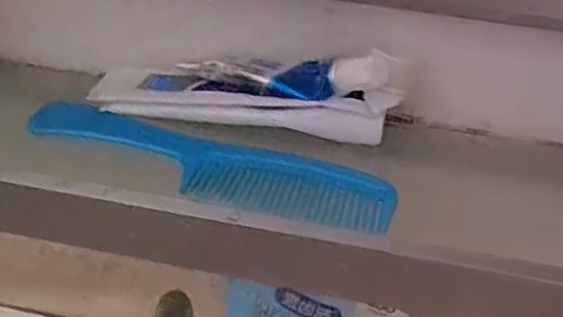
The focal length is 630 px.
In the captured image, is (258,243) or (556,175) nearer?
(556,175)

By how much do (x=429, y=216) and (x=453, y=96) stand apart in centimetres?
7.5

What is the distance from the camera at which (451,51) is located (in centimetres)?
38.7

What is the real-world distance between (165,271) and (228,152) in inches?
10.26

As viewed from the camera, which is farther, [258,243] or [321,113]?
[258,243]

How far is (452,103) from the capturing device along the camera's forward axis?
1.283 feet

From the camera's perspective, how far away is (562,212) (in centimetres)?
36.8

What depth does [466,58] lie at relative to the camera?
0.387 meters

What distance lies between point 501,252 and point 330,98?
0.138 meters

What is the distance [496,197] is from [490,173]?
14 mm

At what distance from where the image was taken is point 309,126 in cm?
35.1

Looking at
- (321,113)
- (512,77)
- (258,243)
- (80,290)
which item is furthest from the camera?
(80,290)

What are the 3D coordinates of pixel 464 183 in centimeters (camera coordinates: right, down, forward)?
(11.0, 1.5, 38.2)

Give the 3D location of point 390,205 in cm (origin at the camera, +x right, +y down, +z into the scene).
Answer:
(5.6, 2.4, 32.7)

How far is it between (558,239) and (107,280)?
0.387m

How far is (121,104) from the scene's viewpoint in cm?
37.0

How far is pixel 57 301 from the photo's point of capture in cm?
58.6

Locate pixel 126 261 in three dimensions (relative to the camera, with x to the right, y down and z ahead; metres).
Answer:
(-0.141, 0.094, 0.575)

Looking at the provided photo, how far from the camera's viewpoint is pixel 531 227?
0.372 m

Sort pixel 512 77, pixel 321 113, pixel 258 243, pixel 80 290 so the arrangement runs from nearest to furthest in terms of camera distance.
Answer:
pixel 321 113 < pixel 512 77 < pixel 258 243 < pixel 80 290

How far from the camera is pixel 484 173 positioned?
38.2cm

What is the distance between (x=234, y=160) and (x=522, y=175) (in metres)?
0.172

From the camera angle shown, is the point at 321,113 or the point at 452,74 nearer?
the point at 321,113
